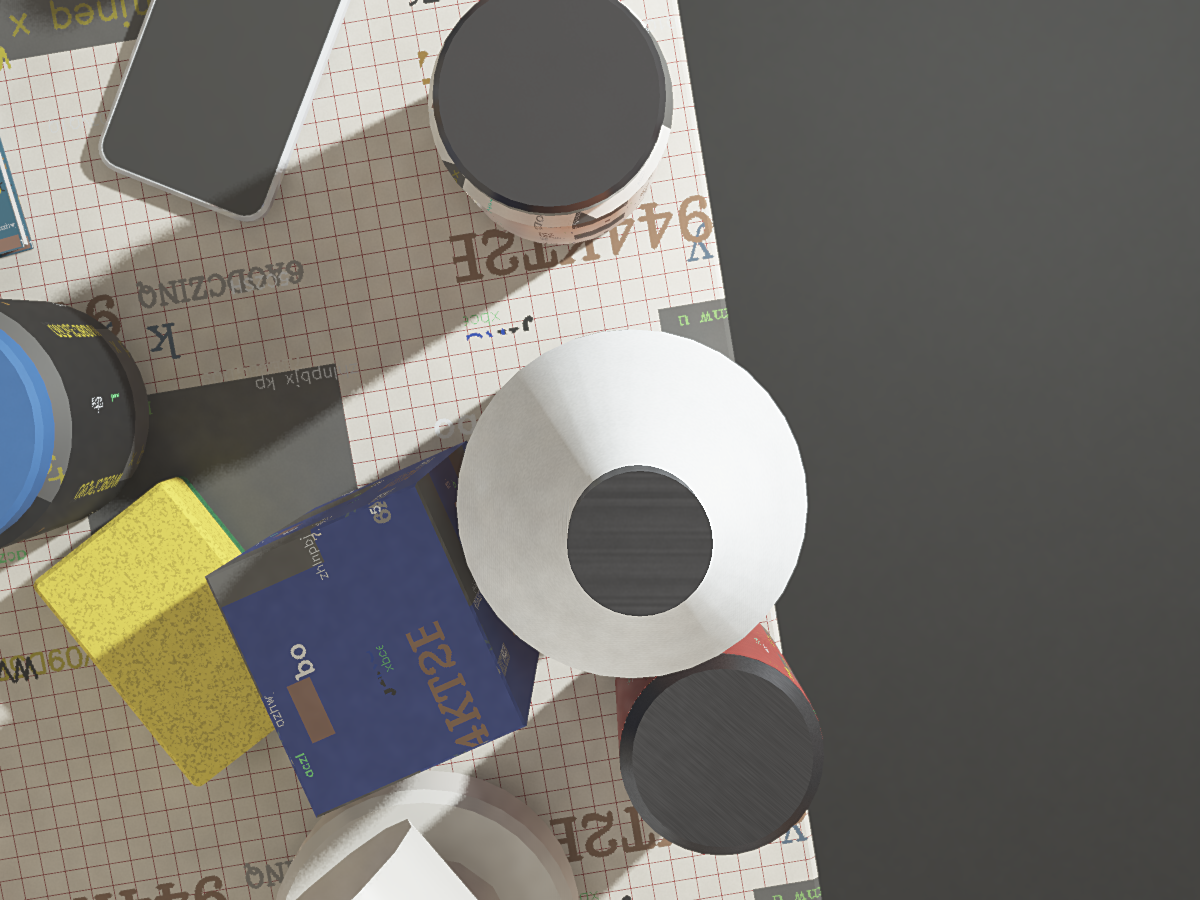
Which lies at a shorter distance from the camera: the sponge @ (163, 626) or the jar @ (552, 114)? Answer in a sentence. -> Between the sponge @ (163, 626) and the jar @ (552, 114), the one that comes first in depth is the jar.
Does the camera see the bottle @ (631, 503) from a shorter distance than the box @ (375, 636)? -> yes
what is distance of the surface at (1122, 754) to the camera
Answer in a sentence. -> In this image, the depth of the surface at (1122, 754) is roughly 152.8 cm.
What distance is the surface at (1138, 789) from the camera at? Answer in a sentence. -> The range from the camera to the surface at (1138, 789) is 153.0 cm.
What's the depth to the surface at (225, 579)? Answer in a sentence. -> Seen from the camera, the surface at (225, 579) lies at a depth of 47.2 cm.
